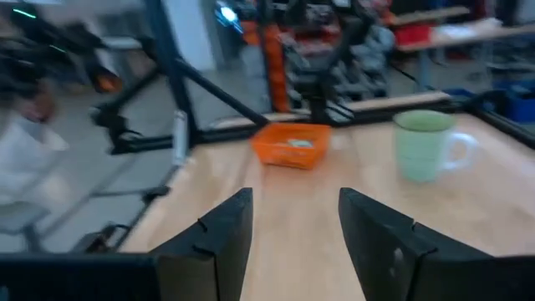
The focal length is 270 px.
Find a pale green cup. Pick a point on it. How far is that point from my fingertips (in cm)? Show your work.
Where the fingertips would meet: pixel (295, 198), depth ≈ 10.9 cm
Pale green cup: pixel (426, 136), depth ≈ 40.3 cm
Forward = object depth - fingertip depth = 40.3 - 10.9 = 29.4 cm
Right of the fingertips ≈ 22.6 cm
Down from the fingertips ≈ -4.1 cm
Straight-line distance = √(forward² + right² + down²) = √(29.4² + 22.6² + (-4.1)²) = 37.3 cm
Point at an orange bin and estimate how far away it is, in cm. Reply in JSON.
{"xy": [285, 138], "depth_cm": 65.7}
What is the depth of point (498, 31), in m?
1.831
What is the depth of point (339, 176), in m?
0.518
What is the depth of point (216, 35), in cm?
469.6
